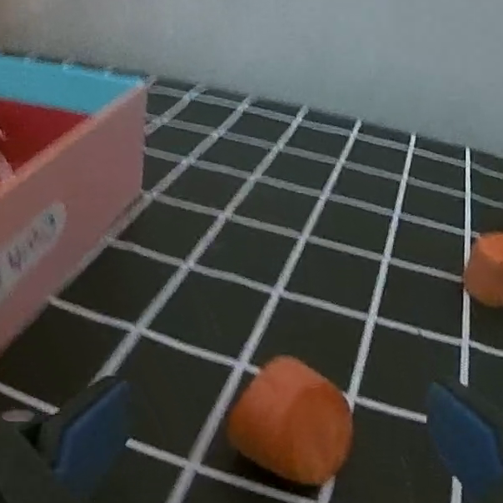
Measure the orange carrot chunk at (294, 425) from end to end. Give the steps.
Real size ~ 3.1 cm
Edges: (265, 470), (326, 378)
Size in the image = sqrt((326 - 265)**2 + (470 - 378)**2) = 110 px
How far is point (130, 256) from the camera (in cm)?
25.4
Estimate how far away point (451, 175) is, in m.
0.38
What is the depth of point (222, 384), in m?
0.20
